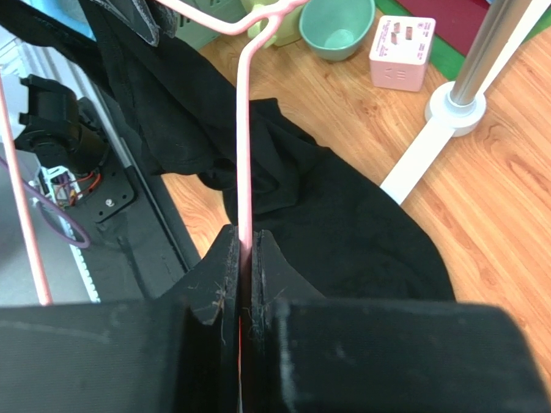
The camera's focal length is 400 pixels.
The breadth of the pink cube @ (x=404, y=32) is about 6.1 centimeters.
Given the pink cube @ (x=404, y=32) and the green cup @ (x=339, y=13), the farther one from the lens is the green cup.
